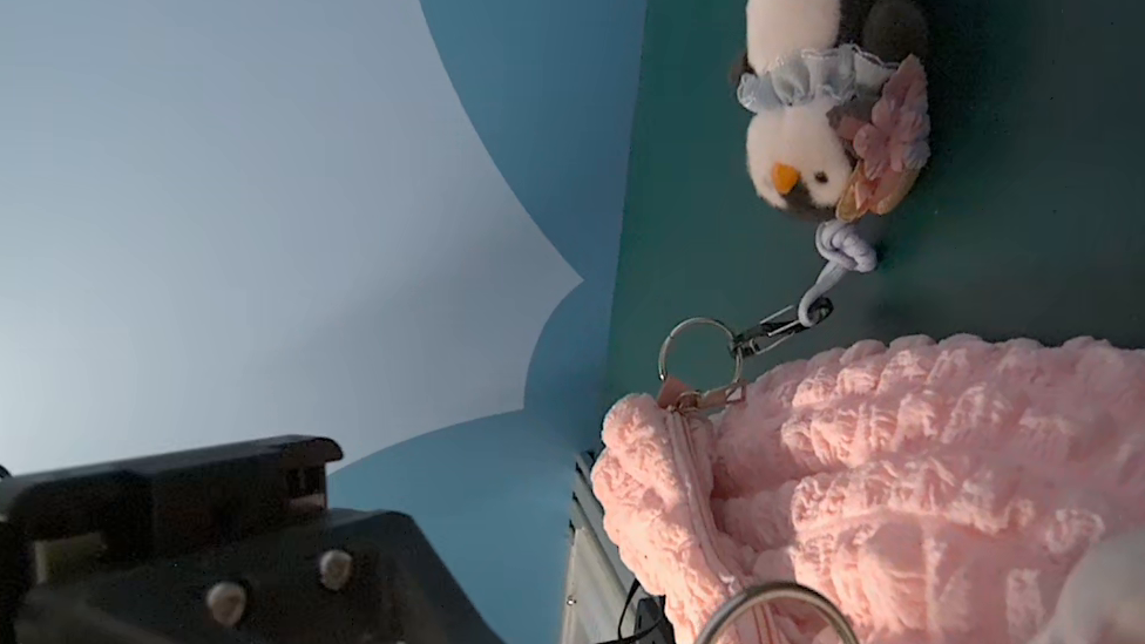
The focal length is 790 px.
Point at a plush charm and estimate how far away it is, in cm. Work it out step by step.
Pixel: (835, 22)
Opposite edges: (740, 63), (922, 63)
Apparent size = 922 - 740 = 182 px
Actual size ≈ 7.0 cm
Depth = focal length * actual size / apparent size = 790 * 7.0 / 182 = 30.4 cm
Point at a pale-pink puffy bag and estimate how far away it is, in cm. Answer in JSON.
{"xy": [914, 476], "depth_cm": 22.6}
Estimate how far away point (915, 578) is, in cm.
21.6
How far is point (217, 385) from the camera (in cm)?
67.1
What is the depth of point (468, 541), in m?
0.816
